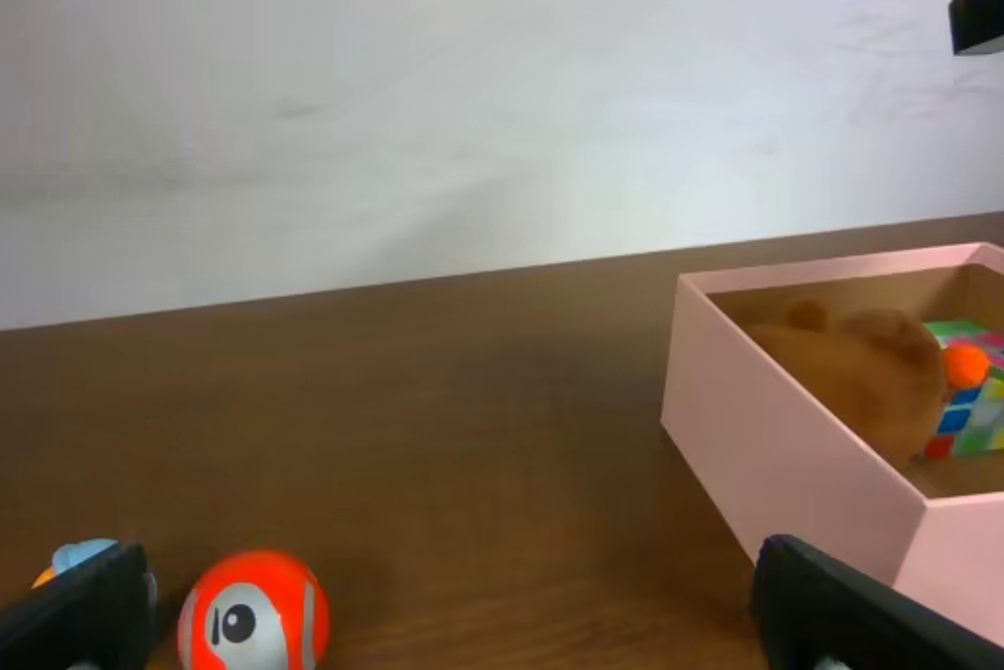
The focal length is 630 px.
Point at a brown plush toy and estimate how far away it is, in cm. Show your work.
Location: (865, 361)
Endpoints: (803, 300), (937, 424)
Apparent size = √((937 − 803)² + (424 − 300)²) = 183 px
Actual size ≈ 8.8 cm
Distance = focal length × actual size / apparent size = 630 × 8.8 / 183 = 30.3 cm
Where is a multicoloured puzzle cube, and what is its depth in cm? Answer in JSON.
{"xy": [989, 409], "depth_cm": 33.1}
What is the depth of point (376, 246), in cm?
61.1
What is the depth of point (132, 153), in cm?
53.9
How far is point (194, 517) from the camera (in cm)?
35.5
